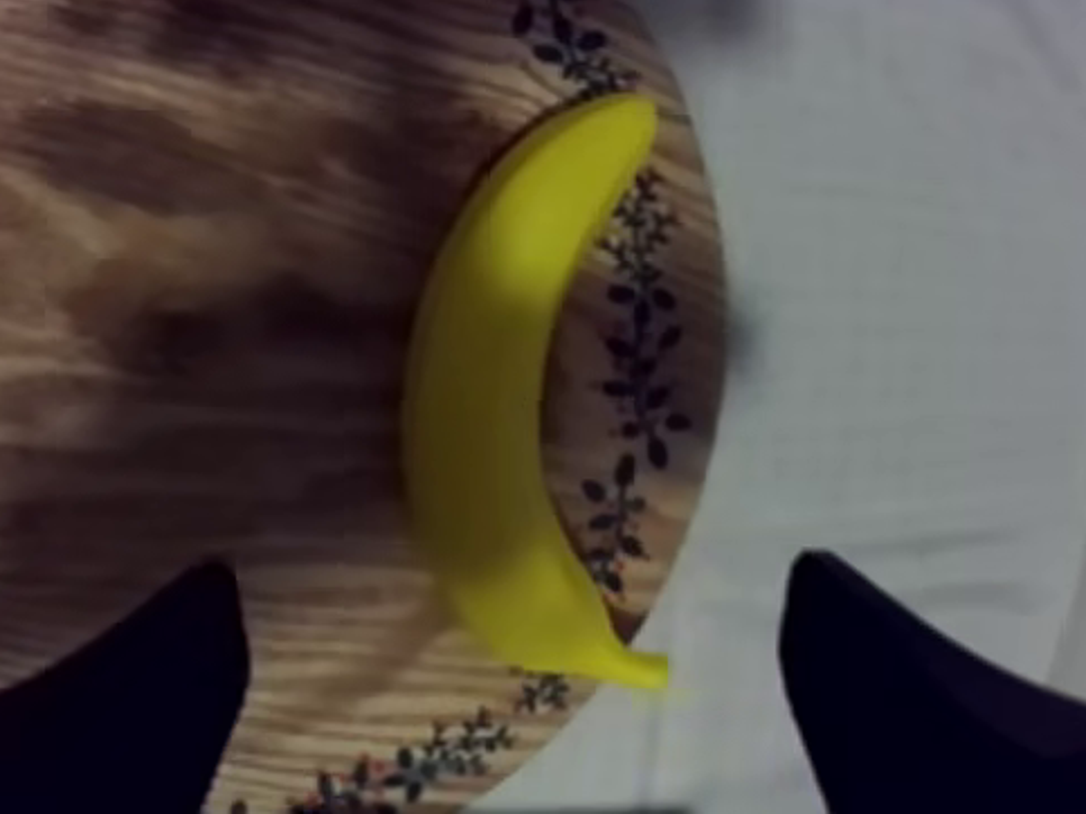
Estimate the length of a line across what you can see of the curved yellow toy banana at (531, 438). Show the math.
Physical span ≈ 12.6 cm
Edges: (524, 138), (537, 668)
Apparent span = sqrt((537 - 524)^2 + (668 - 138)^2) = 530 px
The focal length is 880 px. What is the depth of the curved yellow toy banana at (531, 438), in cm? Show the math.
Distance from the camera = focal length * physical span / apparent span = 880 * 12.6 / 530 = 20.9 cm
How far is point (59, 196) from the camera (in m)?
0.178
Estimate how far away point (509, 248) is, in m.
0.182
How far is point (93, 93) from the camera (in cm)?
17.5
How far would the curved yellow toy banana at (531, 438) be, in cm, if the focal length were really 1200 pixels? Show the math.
Distance from the camera = focal length * physical span / apparent span = 1200 * 12.6 / 530 = 28.5 cm
